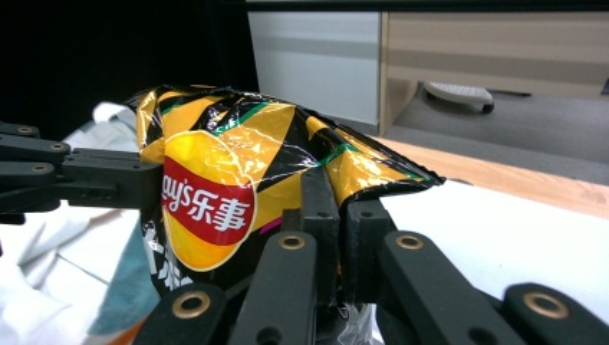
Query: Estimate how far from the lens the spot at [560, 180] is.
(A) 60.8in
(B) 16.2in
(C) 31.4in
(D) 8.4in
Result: B
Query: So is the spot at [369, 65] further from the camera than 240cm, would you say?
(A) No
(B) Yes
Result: A
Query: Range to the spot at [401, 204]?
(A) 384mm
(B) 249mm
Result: A
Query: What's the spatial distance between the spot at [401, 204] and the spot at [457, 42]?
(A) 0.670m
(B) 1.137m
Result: B
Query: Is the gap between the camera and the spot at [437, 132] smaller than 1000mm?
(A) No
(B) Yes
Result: A
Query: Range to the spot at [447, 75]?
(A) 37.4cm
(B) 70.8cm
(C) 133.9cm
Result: C
